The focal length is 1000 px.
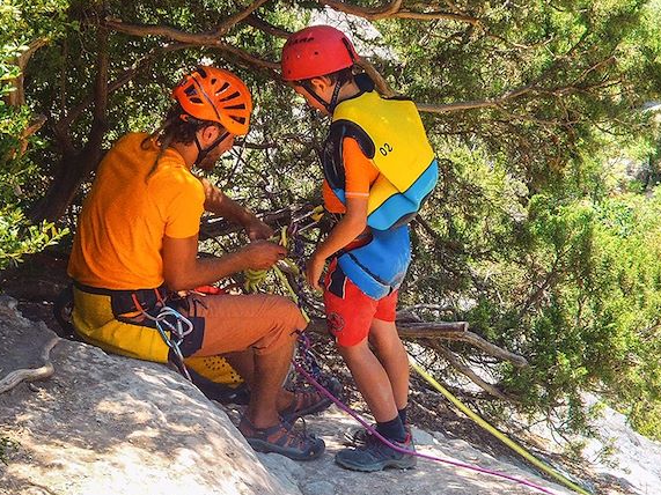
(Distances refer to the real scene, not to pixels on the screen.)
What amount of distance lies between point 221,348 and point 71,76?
2271 mm

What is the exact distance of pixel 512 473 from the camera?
19.9 ft

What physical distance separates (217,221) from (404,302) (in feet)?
5.31

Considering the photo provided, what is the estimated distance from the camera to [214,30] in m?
5.54

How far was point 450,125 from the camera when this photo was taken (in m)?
7.28

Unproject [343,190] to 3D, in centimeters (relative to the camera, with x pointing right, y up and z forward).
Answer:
(6, 29, 512)

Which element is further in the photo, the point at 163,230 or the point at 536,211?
the point at 536,211

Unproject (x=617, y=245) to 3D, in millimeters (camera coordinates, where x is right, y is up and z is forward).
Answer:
(2021, 13, 7150)

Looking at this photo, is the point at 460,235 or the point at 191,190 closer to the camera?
the point at 191,190

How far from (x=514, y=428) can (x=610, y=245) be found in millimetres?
1536

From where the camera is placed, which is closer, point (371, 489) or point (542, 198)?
point (371, 489)

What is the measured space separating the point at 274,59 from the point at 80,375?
2951 millimetres

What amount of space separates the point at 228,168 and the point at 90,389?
3.13m

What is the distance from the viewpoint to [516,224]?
7396 mm

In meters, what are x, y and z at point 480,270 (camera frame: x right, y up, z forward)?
(1.11, -0.17, 7.47)

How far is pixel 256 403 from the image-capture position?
17.4 ft

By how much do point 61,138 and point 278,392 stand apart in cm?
219

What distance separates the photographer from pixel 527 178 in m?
7.55

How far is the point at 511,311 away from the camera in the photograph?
7.12m

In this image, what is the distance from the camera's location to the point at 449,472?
5646 mm

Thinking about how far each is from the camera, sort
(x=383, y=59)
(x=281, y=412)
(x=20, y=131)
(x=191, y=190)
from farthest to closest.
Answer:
(x=383, y=59) > (x=281, y=412) > (x=191, y=190) > (x=20, y=131)

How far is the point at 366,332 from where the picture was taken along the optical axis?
5308mm

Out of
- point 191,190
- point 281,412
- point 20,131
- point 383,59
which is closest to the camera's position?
point 20,131
